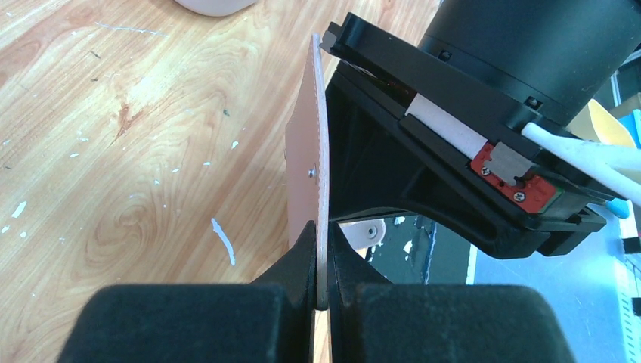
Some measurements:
distance the spot at pixel (161,70) to the spot at pixel (100,278) (millimeters) = 142
farther from camera (the spot at pixel (191,48) vs the spot at pixel (37,317)) = spot at pixel (191,48)
nearer to lens (the spot at pixel (54,193) / the spot at pixel (166,161)) = spot at pixel (54,193)
